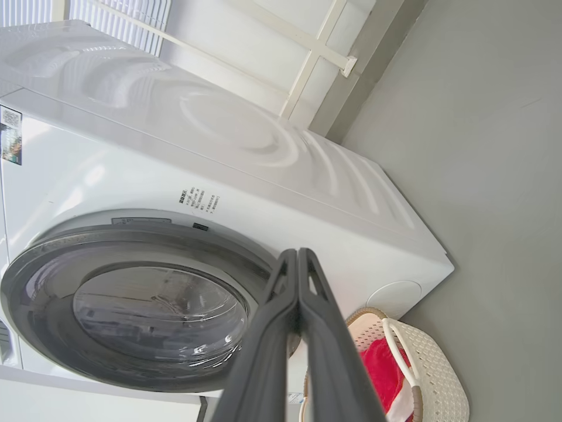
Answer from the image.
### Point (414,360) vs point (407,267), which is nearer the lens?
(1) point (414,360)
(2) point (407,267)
1

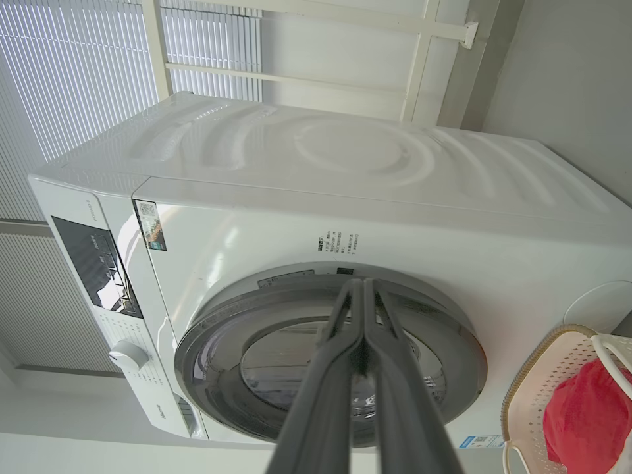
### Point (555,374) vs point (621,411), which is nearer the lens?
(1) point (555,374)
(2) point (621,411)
2

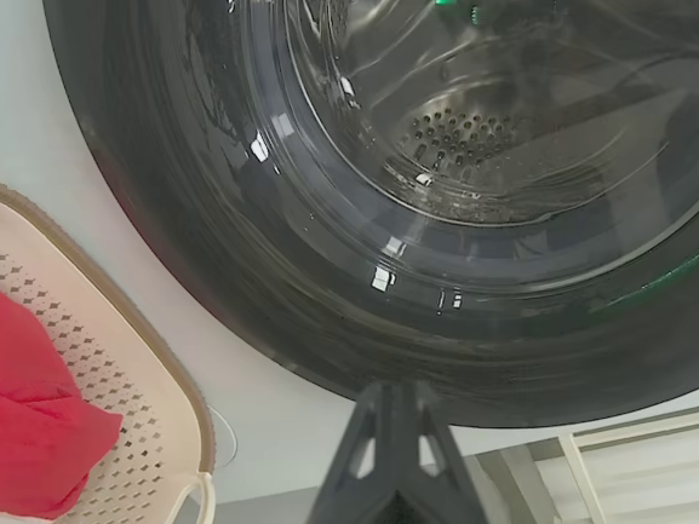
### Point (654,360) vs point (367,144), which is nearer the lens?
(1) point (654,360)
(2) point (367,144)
1

